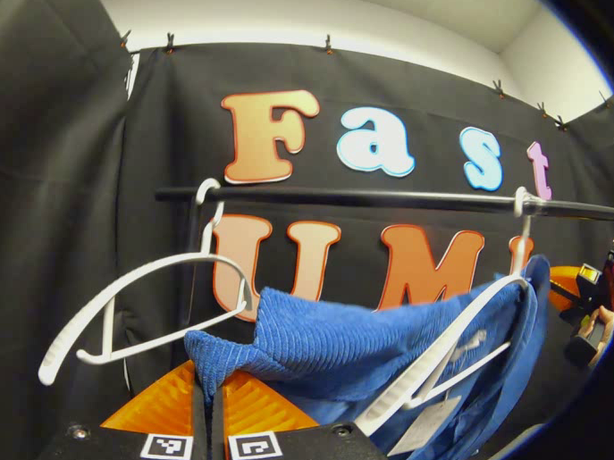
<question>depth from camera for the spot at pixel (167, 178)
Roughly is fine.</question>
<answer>It's about 75cm away.</answer>
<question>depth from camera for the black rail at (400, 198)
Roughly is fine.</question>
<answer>It's about 26cm away.</answer>
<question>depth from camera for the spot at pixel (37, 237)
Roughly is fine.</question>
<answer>It's about 36cm away.</answer>
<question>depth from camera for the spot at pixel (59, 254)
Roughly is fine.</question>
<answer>It's about 44cm away.</answer>
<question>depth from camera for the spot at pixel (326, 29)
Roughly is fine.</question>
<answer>It's about 88cm away.</answer>
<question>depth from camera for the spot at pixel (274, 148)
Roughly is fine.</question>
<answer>It's about 77cm away.</answer>
